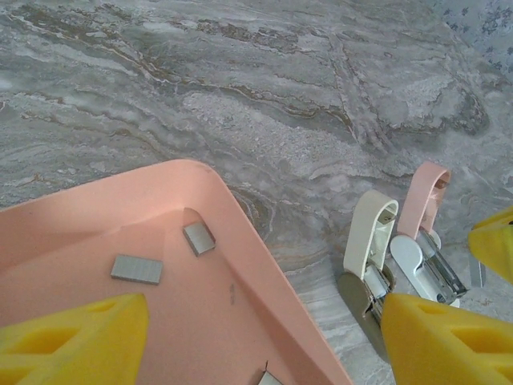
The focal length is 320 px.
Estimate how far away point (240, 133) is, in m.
0.265
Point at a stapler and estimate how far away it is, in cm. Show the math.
Pixel: (365, 282)
Edge pixels: (343, 272), (392, 276)
Size in the image = √((392 - 343)² + (276 - 272)²) = 49 px
Real size ≈ 3.2 cm
Depth = focal length · real size / size in the image = 320 · 3.2 / 49 = 20.9 cm
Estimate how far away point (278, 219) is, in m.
0.232
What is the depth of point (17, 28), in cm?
25.1
